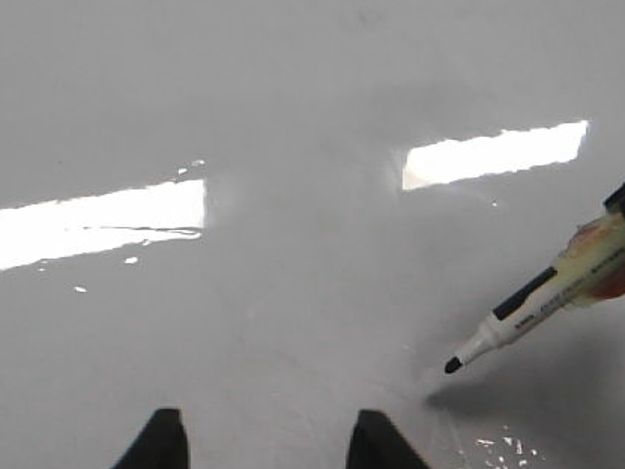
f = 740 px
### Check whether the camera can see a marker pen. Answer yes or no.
yes

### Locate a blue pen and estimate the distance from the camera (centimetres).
I can't answer that: there isn't a blue pen in the photo.

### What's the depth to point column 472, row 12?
Roughly 45.6 centimetres.

